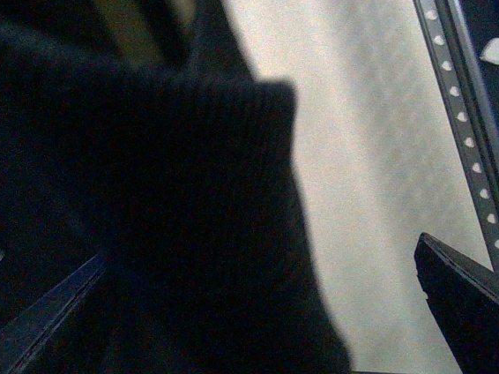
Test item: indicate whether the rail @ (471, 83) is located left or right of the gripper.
Right
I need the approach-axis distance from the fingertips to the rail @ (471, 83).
0.187 metres
